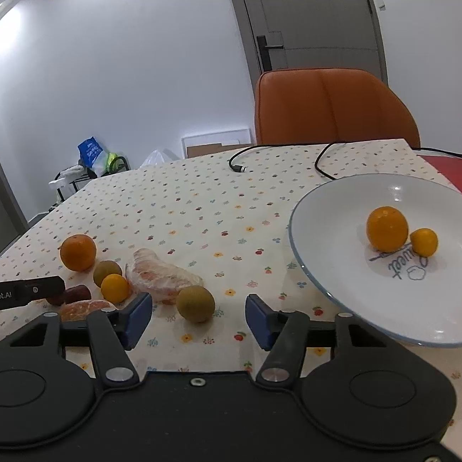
In image pixels, stepping by dx = x of the green fruit at (195, 302) minus x of the bigger orange at (386, 225) moves you which way, right or left?
A. right B. left
B
Sweeping the green fruit at (195, 302) closer to the bigger orange at (386, 225): fingers go on which side of the green fruit at (195, 302), right or left, in the camera view?
A. right B. left
B
To centre the white plate at (420, 300) in the photo, should the white plate at (420, 300) be slid left or right, as seen from the camera?
A. right B. left
B
